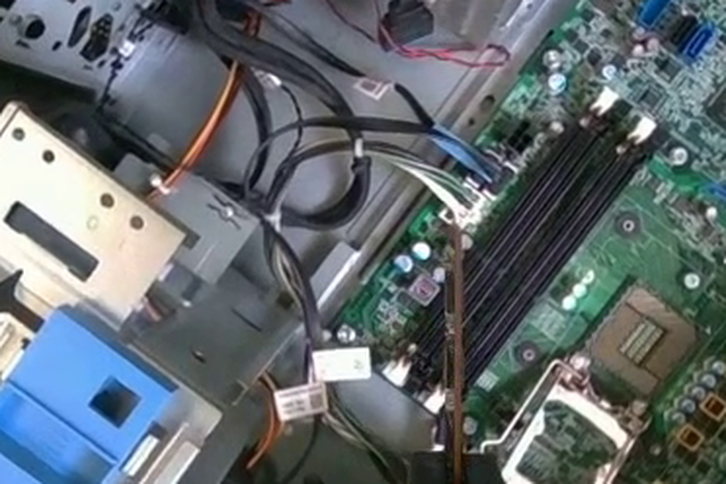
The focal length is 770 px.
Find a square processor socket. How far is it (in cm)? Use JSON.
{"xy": [643, 340], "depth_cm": 35.8}
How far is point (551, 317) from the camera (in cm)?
35.8
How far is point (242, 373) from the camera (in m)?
0.240
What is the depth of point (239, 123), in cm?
36.0
